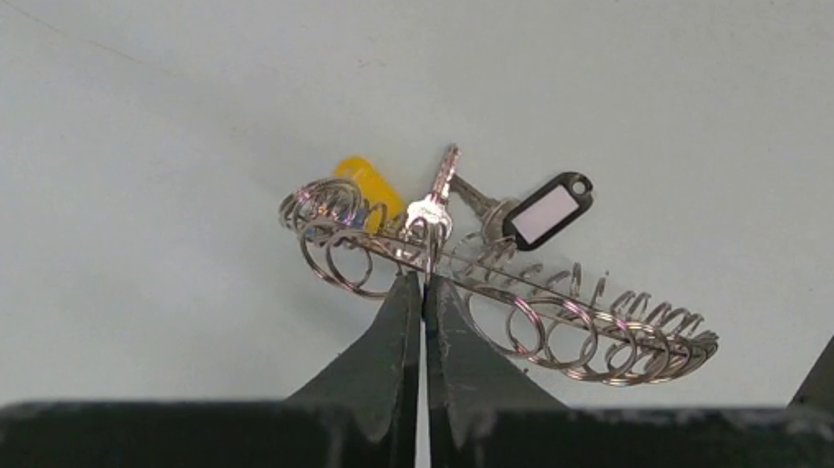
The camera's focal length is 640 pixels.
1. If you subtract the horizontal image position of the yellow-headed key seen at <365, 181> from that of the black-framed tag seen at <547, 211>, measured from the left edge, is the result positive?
yes
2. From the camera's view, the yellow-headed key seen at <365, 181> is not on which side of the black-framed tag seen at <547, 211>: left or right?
right
